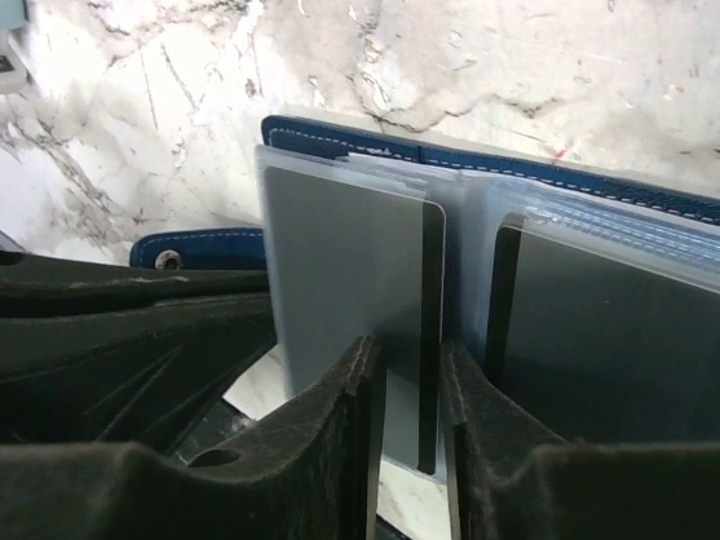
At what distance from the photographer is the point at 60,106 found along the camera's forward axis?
28.8cm

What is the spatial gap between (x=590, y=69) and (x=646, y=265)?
3.9cm

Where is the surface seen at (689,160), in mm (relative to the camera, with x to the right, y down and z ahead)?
(60, -20, 96)

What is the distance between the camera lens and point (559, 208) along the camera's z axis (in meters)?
0.110

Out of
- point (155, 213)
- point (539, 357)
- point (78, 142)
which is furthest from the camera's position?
point (78, 142)

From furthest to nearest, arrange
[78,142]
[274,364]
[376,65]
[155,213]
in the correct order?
[78,142]
[155,213]
[274,364]
[376,65]

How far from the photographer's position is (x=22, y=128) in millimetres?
334

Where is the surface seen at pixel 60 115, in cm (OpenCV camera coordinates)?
(-14.4, -7.5, 29.2)

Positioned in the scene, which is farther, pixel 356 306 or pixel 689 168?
pixel 356 306

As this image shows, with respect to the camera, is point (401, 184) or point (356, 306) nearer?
point (401, 184)

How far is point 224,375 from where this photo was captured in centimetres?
18.4

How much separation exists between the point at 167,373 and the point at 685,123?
0.150 meters

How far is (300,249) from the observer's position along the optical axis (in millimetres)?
156

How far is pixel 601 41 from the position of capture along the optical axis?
3.95 inches

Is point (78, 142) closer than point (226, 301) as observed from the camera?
No

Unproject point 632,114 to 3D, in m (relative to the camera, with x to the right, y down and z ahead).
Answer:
(0.051, -0.030, 0.100)

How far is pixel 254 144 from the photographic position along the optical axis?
18.8 cm

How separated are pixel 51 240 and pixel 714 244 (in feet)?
1.227

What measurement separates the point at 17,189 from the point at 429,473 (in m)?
0.339

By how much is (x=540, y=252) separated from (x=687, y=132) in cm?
3.5

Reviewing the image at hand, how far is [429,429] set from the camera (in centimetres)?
15.4

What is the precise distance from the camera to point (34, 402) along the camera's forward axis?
0.159m

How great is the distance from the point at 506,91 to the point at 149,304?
0.121 meters
